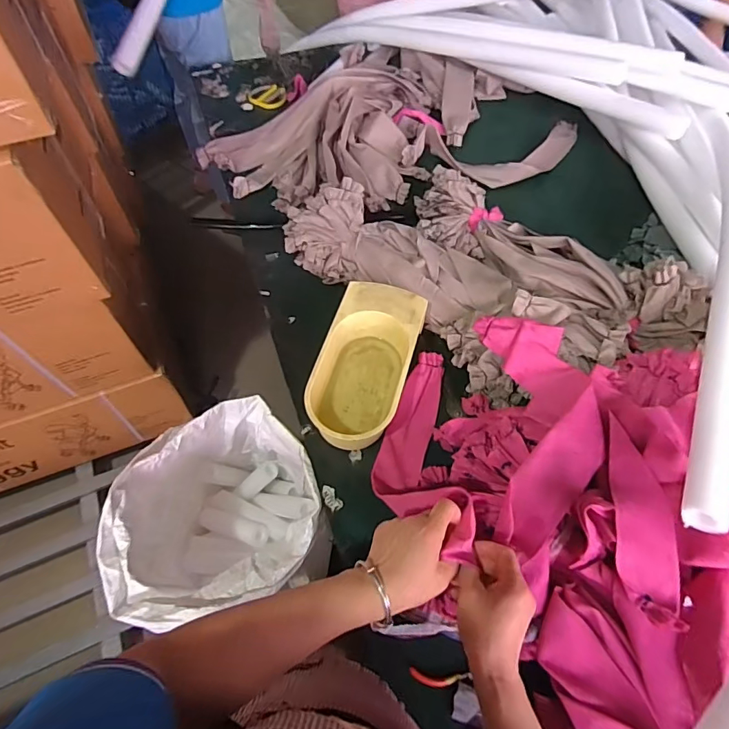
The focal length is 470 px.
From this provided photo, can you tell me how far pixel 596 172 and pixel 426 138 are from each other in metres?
0.40

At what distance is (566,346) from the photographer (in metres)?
0.72

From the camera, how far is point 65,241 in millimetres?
719

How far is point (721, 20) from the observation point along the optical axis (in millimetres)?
1424

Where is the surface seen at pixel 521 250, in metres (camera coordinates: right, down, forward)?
(0.282, -0.204, 0.841)

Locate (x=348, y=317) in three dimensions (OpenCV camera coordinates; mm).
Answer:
(-27, -76, 771)

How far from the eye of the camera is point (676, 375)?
0.66 meters

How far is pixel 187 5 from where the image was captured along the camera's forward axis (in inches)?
46.53

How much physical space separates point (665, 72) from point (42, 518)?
71.69 inches

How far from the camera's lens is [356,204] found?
2.954ft

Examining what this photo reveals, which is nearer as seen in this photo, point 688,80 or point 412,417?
point 412,417

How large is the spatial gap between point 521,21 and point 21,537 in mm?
2006

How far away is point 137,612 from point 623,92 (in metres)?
1.37

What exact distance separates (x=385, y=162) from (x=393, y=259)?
0.30 meters

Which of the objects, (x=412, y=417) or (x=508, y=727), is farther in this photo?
(x=412, y=417)

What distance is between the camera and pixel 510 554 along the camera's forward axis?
48.6 cm

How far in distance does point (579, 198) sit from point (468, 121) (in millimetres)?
318

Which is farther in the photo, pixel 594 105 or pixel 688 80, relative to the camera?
pixel 594 105

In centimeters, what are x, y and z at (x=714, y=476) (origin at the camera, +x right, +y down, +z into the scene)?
(39.3, 12.6, 52.8)

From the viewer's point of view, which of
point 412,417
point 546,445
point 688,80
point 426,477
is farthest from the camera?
point 688,80

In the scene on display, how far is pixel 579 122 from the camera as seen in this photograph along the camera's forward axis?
1.16 meters

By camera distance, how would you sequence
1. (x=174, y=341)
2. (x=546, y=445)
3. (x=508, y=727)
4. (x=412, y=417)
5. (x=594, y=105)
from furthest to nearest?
(x=174, y=341)
(x=594, y=105)
(x=412, y=417)
(x=546, y=445)
(x=508, y=727)

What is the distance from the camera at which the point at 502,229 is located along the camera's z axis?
88.8cm
